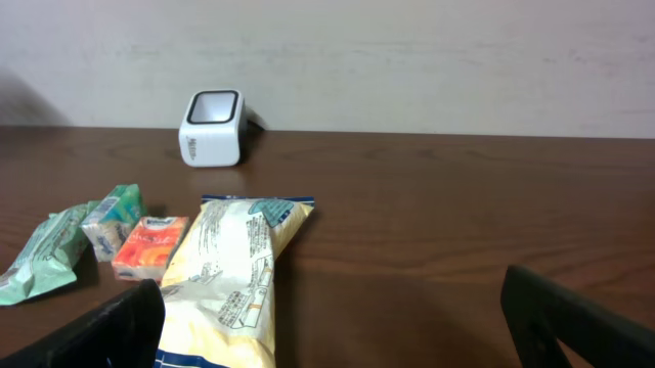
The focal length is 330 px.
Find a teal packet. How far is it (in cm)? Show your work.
Location: (110, 223)
Edges: (93, 244), (140, 194)
Size in pixels = sqrt((140 - 93)^2 + (244 - 194)^2) = 69 px
Physical size ≈ 7.0 cm
Distance = focal length * physical size / size in pixels = 330 * 7.0 / 69 = 33.5 cm
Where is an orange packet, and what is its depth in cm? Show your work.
Location: (156, 236)
Edges: (132, 279), (163, 218)
Size in pixels = sqrt((163 - 132)^2 + (279 - 218)^2) = 68 px
Physical size ≈ 6.9 cm
Distance = focal length * physical size / size in pixels = 330 * 6.9 / 68 = 33.5 cm
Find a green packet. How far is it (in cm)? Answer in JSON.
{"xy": [39, 272], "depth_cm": 29.1}
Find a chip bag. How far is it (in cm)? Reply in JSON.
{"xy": [217, 281], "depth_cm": 26.4}
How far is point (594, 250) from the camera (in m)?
0.337
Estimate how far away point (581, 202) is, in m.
0.408
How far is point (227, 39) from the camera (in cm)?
55.2
